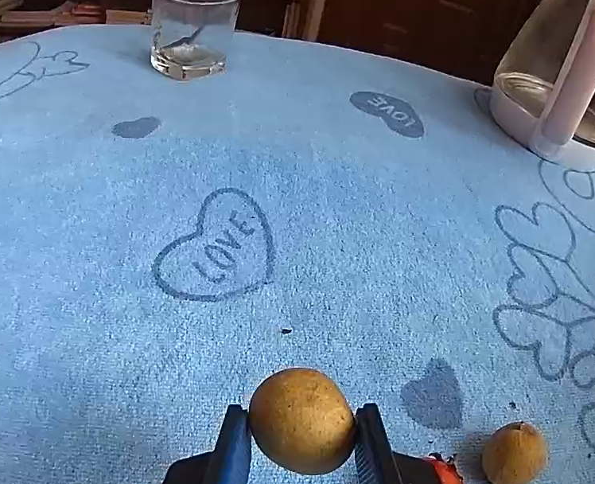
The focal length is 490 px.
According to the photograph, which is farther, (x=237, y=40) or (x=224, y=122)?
(x=237, y=40)

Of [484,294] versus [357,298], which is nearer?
[357,298]

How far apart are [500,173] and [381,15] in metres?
1.729

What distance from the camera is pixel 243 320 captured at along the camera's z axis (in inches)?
8.39

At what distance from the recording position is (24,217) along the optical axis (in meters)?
0.230

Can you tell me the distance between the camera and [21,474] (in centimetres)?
13.8

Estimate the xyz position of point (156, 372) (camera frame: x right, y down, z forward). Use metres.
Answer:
(-0.056, 0.051, 0.184)

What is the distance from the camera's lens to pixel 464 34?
1.834 m

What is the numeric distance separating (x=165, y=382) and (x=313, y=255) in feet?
0.349

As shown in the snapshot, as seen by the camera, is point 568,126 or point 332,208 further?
point 568,126

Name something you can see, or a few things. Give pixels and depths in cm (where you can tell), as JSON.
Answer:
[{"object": "partly hidden red tomato", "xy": [447, 475]}, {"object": "round yellow-brown fruit", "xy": [301, 419], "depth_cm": 10.4}, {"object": "white handle", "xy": [574, 87], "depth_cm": 34.0}]

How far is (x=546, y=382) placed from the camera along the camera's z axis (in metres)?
0.216

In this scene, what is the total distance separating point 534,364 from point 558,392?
19 mm

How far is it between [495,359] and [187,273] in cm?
15.6

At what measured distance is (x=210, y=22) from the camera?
1.231 feet

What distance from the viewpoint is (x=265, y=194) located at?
282 millimetres

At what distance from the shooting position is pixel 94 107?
1.076 feet

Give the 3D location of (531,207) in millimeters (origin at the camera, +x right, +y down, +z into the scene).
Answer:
(174, -29, 336)
